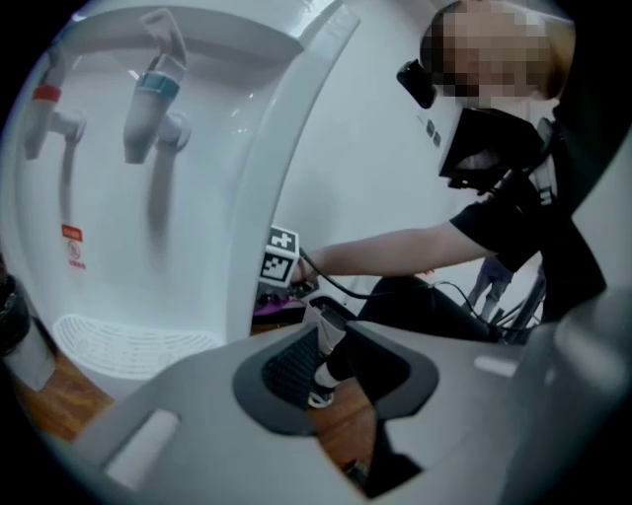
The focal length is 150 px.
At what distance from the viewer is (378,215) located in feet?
2.401

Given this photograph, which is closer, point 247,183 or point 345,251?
point 247,183

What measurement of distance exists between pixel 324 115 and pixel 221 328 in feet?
2.162

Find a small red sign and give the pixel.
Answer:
(72, 247)

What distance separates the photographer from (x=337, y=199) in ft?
1.942

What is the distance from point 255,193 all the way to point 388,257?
0.761 ft

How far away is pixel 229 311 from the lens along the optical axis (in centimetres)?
13.6

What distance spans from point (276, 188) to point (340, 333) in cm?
64.3

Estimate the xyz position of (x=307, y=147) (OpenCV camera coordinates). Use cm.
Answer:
(-4.6, -36.3, 46.0)

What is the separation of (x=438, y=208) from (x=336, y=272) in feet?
4.133

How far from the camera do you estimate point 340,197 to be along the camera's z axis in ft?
1.949

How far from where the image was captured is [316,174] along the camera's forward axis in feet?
1.685

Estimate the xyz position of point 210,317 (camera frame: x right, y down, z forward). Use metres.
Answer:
(-0.121, 0.074, 0.135)

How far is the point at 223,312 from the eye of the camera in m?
0.135

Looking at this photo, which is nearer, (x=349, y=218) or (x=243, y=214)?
(x=243, y=214)

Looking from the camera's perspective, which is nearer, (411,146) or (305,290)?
(305,290)

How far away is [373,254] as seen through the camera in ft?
0.848

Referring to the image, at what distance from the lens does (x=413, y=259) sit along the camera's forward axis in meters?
0.243
